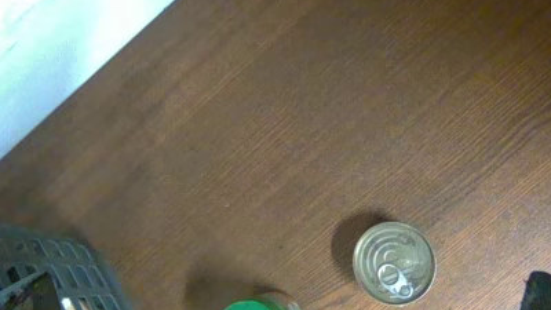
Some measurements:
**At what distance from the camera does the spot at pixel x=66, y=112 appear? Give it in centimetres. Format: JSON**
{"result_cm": 59.7}

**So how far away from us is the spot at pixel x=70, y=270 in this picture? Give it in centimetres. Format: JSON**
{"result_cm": 45.6}

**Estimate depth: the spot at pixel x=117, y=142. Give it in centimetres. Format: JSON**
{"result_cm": 56.6}

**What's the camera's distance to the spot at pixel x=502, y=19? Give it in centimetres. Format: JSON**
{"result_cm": 46.1}

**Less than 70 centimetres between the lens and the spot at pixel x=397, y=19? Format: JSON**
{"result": true}

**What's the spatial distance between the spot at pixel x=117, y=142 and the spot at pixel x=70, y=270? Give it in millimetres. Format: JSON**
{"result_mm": 171}

